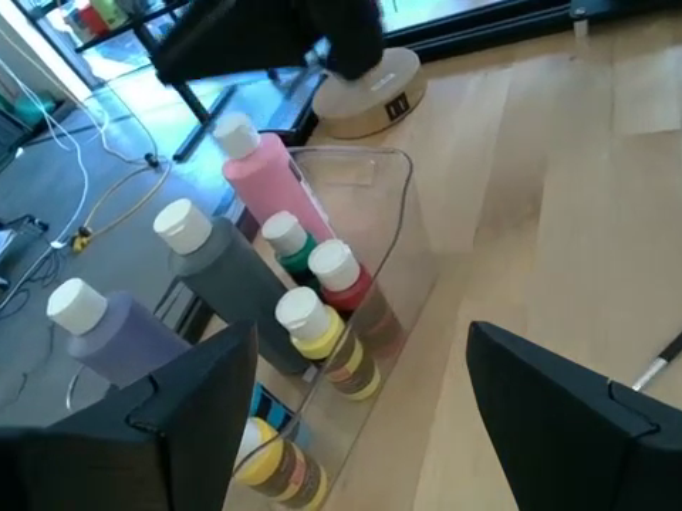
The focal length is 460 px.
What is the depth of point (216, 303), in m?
0.29
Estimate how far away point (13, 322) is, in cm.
241.0
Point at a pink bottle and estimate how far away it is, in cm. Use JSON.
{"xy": [262, 172], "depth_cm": 31.9}
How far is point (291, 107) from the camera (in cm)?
62.6
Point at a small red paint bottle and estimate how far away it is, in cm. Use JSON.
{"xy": [357, 300], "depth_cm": 29.5}
